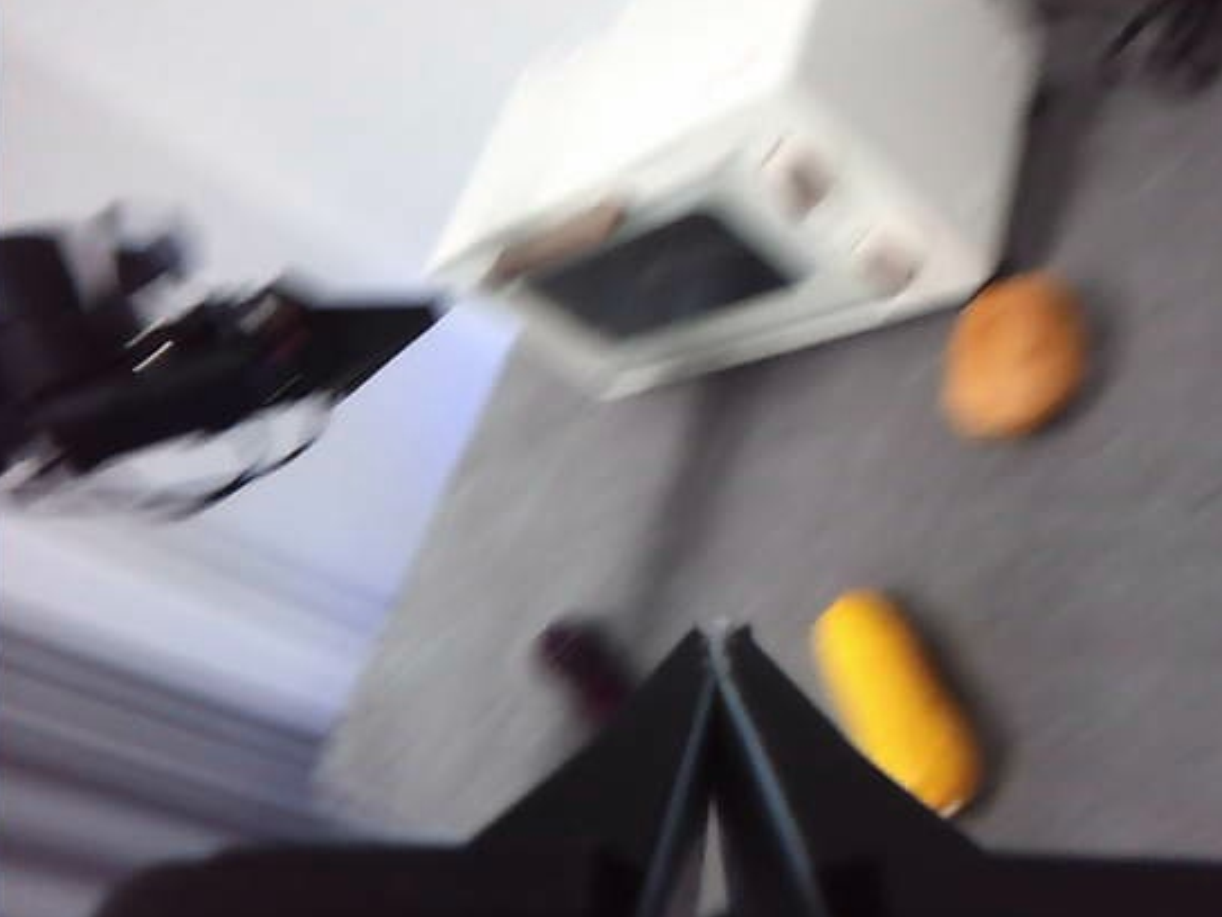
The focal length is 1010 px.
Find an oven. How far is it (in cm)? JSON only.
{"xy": [753, 169], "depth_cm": 54.0}
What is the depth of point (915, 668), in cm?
49.5
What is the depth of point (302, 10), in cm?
107.5
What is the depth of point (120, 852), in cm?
141.7
